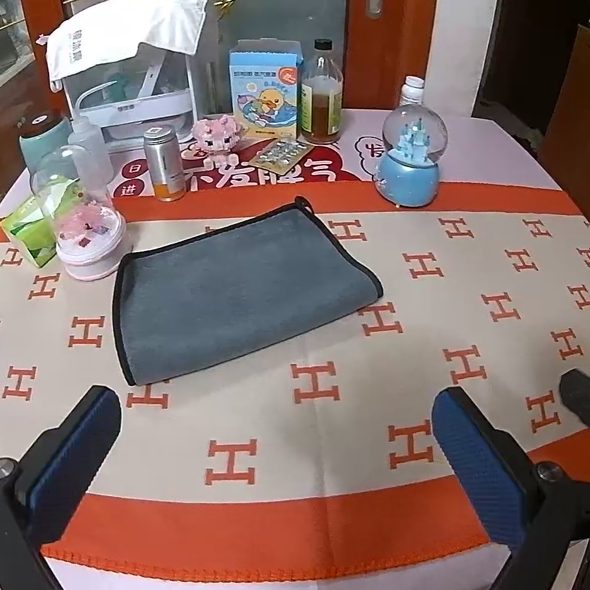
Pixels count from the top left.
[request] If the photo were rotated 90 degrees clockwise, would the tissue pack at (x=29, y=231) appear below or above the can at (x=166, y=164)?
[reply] Above.
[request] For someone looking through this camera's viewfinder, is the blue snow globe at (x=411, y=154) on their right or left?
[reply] Right.
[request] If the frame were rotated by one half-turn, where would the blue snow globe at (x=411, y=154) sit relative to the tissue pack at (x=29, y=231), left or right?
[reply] Left.
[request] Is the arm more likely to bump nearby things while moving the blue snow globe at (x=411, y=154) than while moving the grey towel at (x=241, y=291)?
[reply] No.
